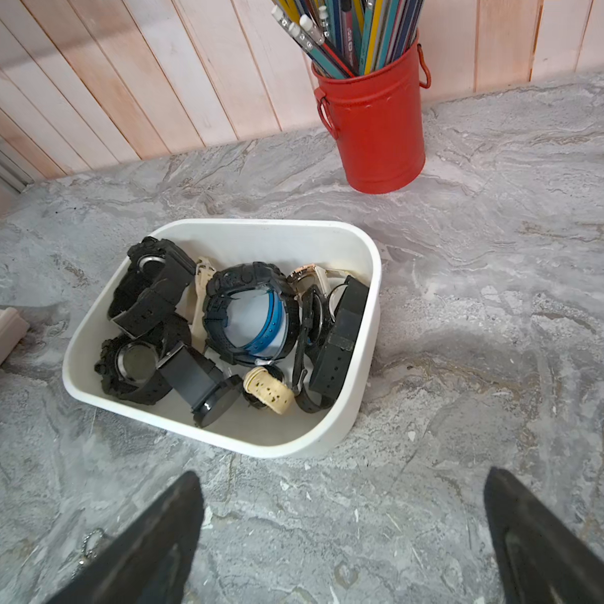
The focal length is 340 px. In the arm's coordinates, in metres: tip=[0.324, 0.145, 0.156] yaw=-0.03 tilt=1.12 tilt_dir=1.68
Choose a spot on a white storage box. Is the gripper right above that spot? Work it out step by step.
White storage box: at (292, 244)
Going straight down, the gripper lands at: (415, 531)
Gap right in the picture ≈ -0.082 m
Gap up in the picture ≈ 0.200 m
Picture right, in the arm's axes = (cos(yaw), sin(yaw)) = (cos(-0.03), sin(-0.03)) = (1.000, -0.030)
Picture up, in the arm's axes = (-sin(yaw), cos(yaw)) = (0.030, 1.000)
Move = gap right × picture right + gap up × picture up = -0.082 × (1.000, -0.030) + 0.200 × (0.030, 1.000) = (-0.076, 0.202) m
Goal = tip + move = (0.324, 0.145) + (-0.076, 0.202) = (0.248, 0.347) m
Length of the move = √((-0.076)² + 0.202²) = 0.216 m
Lined up (within 0.02 m)? 0.216 ≥ 0.02, so no
